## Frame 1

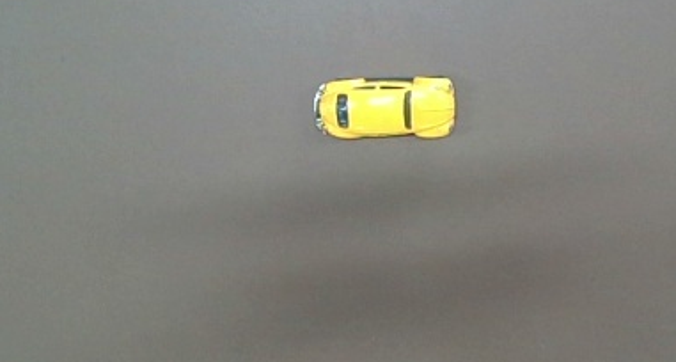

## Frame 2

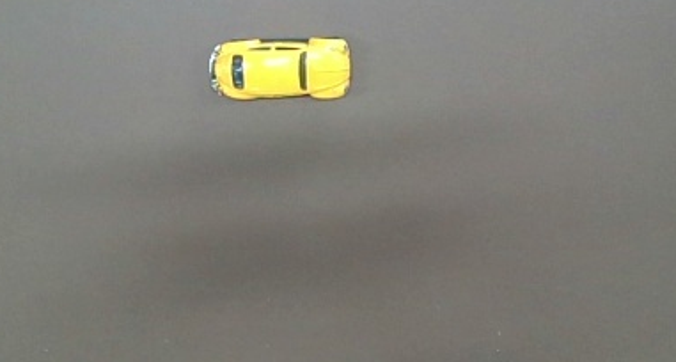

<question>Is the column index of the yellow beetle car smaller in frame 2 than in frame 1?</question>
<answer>yes</answer>
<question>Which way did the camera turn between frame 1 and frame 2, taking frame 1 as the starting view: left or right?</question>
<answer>right</answer>
